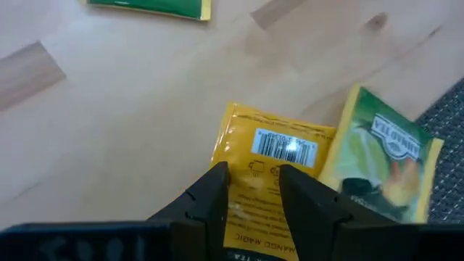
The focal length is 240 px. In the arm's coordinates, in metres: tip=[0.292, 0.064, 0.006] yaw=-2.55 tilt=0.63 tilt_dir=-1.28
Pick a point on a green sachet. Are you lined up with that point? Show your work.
Green sachet: at (380, 156)
Going straight down, the gripper lands at: (255, 173)
Gap right in the picture: about 0.060 m
Gap up in the picture: about 0.008 m
Picture right, in the arm's axes = (cos(yaw), sin(yaw)) = (cos(-2.55), sin(-2.55)) = (-0.830, -0.558)
Picture up, in the arm's axes = (-sin(yaw), cos(yaw)) = (0.558, -0.830)
Move = gap right * picture right + gap up * picture up = 0.060 * (-0.830, -0.558) + 0.008 * (0.558, -0.830) = (-0.045, -0.040) m
Target = tip + move = (0.292, 0.064) + (-0.045, -0.040) = (0.247, 0.024) m
Distance to move = sqrt((-0.045)^2 + (-0.040)^2) = 0.060 m
Lined up (within 0.02 m)? 0.060 >= 0.02, so no
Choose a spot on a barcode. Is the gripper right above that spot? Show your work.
Barcode: at (279, 148)
Going straight down, the gripper lands at: (255, 173)
Gap right in the picture: about 0.009 m
Gap up in the picture: about 0.011 m
Picture right, in the arm's axes = (cos(yaw), sin(yaw)) = (cos(-2.55), sin(-2.55)) = (-0.830, -0.558)
Picture up, in the arm's axes = (-sin(yaw), cos(yaw)) = (0.558, -0.830)
Move = gap right * picture right + gap up * picture up = 0.009 * (-0.830, -0.558) + 0.011 * (0.558, -0.830) = (-0.001, -0.014) m
Target = tip + move = (0.292, 0.064) + (-0.001, -0.014) = (0.291, 0.050) m
Distance to move = sqrt((-0.001)^2 + (-0.014)^2) = 0.014 m
Lined up (within 0.02 m)? 0.014 < 0.02, so yes
